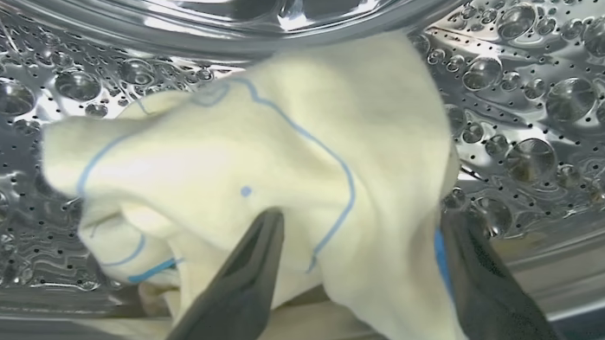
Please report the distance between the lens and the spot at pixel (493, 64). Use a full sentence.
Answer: The depth of the spot at pixel (493, 64) is 26.8 cm.
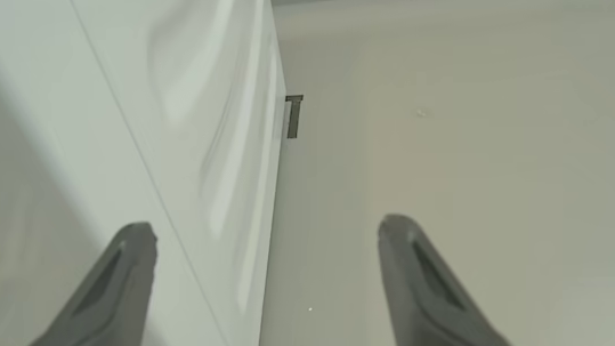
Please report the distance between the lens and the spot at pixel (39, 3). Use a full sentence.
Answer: The depth of the spot at pixel (39, 3) is 16.5 cm.
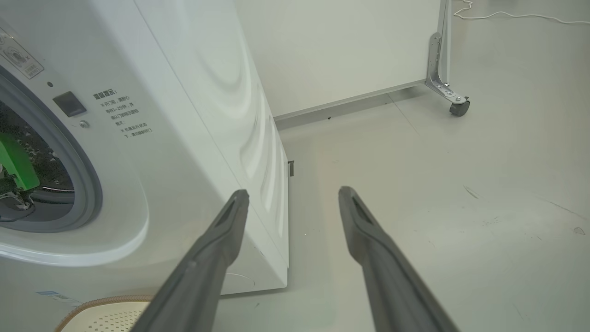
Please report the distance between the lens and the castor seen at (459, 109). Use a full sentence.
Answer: The depth of the castor seen at (459, 109) is 68.6 cm.
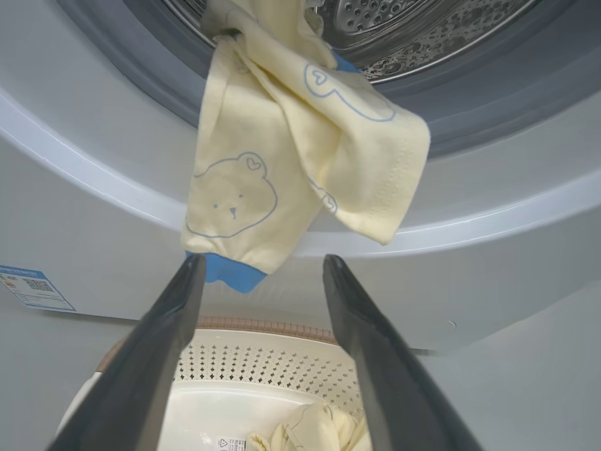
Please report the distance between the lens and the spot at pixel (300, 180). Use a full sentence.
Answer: The depth of the spot at pixel (300, 180) is 17.8 cm.
